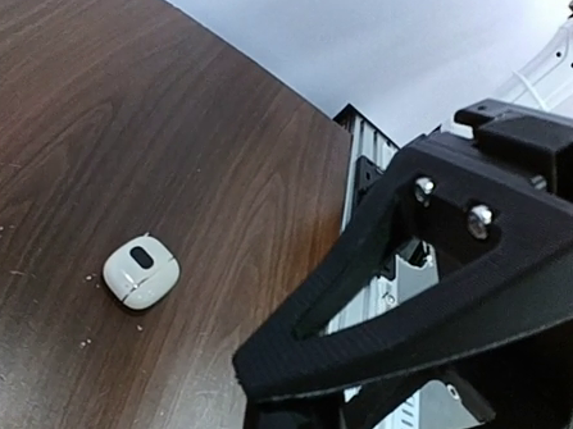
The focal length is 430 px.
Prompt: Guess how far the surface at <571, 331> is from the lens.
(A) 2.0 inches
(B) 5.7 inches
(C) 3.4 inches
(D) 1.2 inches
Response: C

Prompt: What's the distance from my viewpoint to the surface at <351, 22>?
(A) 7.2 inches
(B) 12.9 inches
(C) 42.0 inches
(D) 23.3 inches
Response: D

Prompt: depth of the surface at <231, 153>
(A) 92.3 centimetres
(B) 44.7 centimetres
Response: B

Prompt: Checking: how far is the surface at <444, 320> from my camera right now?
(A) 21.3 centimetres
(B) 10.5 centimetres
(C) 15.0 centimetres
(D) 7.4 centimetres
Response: D

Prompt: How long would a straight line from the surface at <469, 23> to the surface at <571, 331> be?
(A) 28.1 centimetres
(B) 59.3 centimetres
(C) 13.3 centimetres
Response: B

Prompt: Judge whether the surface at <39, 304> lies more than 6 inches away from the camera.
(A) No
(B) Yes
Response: B

